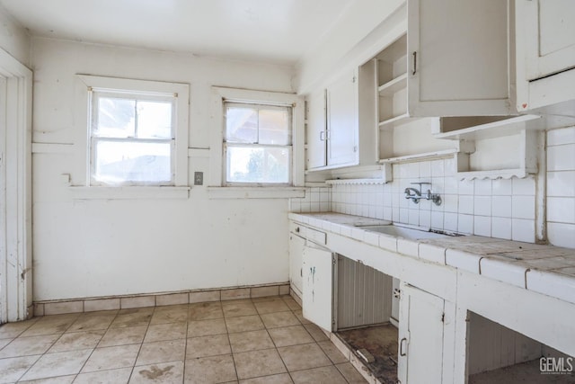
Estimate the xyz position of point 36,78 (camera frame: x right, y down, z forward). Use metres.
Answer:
(-2.34, -1.06, 2.83)

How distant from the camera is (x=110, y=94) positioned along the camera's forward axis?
304 centimetres

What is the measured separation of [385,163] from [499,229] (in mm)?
1008

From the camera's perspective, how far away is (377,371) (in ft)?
6.20

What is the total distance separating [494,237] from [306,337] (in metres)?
1.57

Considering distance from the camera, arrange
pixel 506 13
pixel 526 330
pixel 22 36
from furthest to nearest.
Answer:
pixel 22 36 → pixel 506 13 → pixel 526 330

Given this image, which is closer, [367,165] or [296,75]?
[367,165]

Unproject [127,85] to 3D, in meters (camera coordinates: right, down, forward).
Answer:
(-1.59, -1.05, 3.00)

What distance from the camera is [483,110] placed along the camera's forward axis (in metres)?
1.32

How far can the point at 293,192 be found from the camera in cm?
346

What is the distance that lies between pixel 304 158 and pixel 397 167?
4.11 feet

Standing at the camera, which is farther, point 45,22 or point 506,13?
point 45,22

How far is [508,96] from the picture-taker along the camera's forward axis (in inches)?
51.2

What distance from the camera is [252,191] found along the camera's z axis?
3344 mm

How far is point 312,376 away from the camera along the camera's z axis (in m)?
1.95

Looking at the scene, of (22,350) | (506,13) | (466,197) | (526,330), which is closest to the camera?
(526,330)

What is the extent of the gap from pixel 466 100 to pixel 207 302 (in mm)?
2960

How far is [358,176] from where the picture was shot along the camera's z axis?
305 centimetres

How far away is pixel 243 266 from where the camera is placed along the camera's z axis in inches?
132

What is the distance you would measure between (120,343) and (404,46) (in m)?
3.07

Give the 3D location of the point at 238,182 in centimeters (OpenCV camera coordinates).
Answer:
(-54, -11, 337)

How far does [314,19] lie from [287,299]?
2723mm

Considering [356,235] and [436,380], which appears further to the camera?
[356,235]
